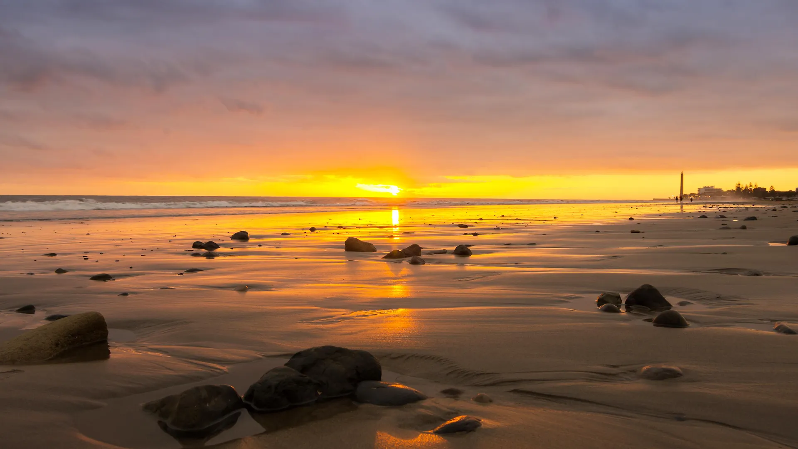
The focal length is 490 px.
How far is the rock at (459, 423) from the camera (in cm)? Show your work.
Opposite edges: (431, 430), (481, 425)
Physical size ≈ 18.2 cm
Size in pixels = sqrt((481 - 431)^2 + (430 - 425)^2) = 50 px
Depth = focal length * physical size / size in pixels = 490 * 18.2 / 50 = 178.4 cm
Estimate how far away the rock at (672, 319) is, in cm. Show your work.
Opposite edges: (652, 321), (688, 323)
Physical size ≈ 22.3 cm
Size in pixels = sqrt((688 - 652)^2 + (323 - 321)^2) = 36 px
Depth = focal length * physical size / size in pixels = 490 * 22.3 / 36 = 303.5 cm
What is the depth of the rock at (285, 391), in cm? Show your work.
Opposite edges: (242, 400), (317, 383)
Physical size ≈ 32.0 cm
Size in pixels = sqrt((317 - 242)^2 + (400 - 383)^2) = 77 px
Depth = focal length * physical size / size in pixels = 490 * 32.0 / 77 = 203.6 cm
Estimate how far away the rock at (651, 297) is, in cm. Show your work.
Opposite edges: (624, 304), (672, 306)
Physical size ≈ 34.9 cm
Size in pixels = sqrt((672 - 624)^2 + (306 - 304)^2) = 48 px
Depth = focal length * physical size / size in pixels = 490 * 34.9 / 48 = 356.3 cm
